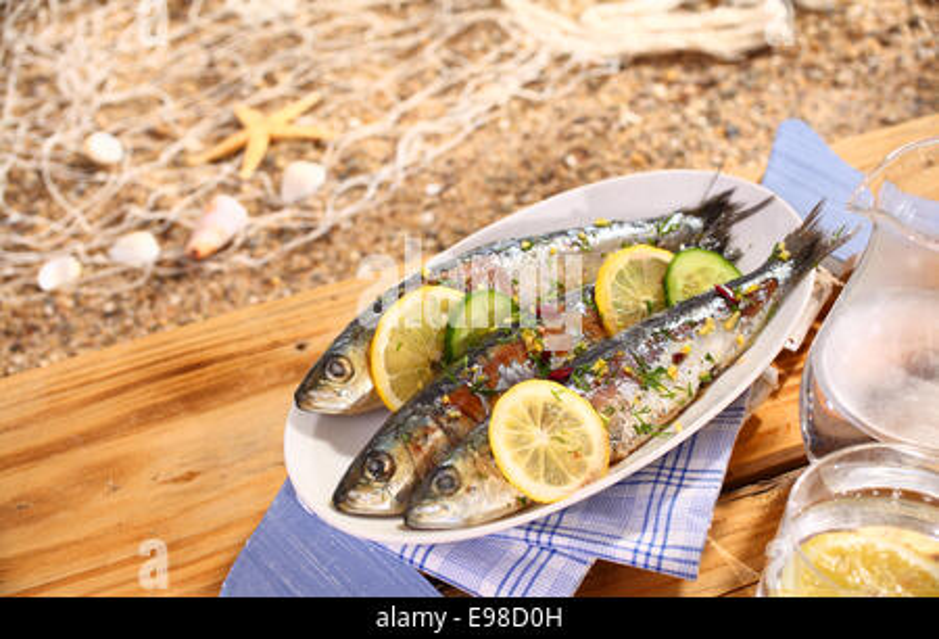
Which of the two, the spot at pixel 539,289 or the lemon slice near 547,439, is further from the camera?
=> The spot at pixel 539,289 is deeper.
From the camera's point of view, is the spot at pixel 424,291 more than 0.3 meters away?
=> yes
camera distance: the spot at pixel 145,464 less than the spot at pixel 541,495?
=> no
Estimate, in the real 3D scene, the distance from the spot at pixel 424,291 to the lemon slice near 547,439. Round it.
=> That's roughly 0.12 meters.
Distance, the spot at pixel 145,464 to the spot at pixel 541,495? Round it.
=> Best guess: 0.23 meters.
